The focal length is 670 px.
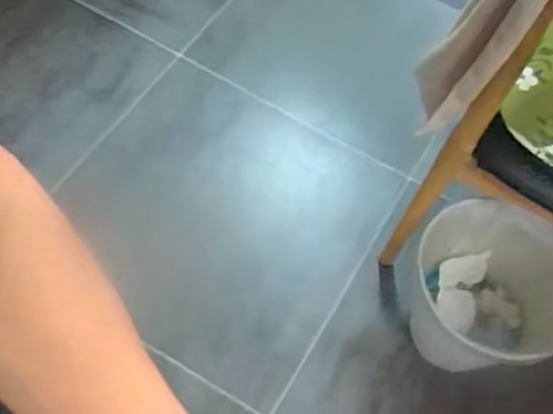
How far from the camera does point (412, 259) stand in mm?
1241

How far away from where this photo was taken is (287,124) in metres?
1.44

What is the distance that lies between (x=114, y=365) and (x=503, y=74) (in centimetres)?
68.4

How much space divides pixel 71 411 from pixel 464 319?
93.9 centimetres

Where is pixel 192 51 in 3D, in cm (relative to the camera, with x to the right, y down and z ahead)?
(-18.6, -34.3, 148.2)

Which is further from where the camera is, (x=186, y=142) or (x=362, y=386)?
(x=186, y=142)

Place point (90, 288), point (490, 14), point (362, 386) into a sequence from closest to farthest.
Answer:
point (90, 288) < point (490, 14) < point (362, 386)

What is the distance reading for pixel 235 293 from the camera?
1.23 meters

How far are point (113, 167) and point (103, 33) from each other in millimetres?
349

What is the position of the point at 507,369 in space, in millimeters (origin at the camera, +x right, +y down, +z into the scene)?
(404, 284, 1167)

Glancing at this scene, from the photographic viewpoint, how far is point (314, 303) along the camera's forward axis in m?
1.23

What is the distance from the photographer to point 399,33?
60.92 inches

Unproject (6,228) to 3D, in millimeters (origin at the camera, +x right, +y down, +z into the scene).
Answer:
(-116, 9, 289)

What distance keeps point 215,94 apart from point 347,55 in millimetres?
319

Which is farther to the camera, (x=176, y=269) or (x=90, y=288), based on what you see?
(x=176, y=269)

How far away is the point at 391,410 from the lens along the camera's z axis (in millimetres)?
1158

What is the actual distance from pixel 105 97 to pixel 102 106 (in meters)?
0.02

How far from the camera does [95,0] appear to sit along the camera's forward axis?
5.144 ft

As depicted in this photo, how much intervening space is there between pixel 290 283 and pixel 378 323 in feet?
0.58

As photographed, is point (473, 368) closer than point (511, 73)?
No

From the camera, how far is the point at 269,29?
156.9cm

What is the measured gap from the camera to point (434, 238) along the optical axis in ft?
3.84

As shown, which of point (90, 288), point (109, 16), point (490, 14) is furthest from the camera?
point (109, 16)
